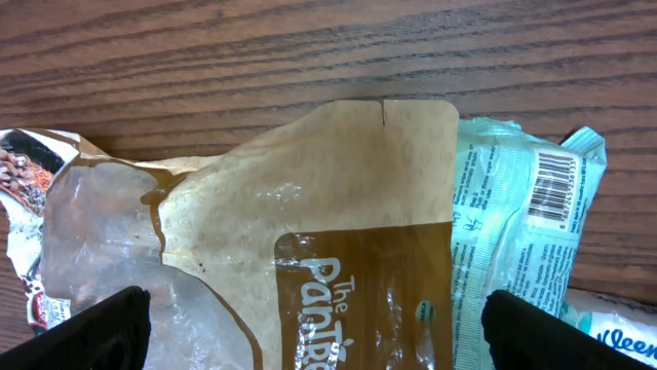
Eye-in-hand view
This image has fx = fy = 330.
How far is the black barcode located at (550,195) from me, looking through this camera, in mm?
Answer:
120
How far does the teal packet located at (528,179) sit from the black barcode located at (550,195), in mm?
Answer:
10
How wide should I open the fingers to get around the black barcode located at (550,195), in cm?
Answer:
1.3
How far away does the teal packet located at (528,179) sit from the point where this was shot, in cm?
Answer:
12.1
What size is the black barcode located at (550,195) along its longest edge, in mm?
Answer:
23
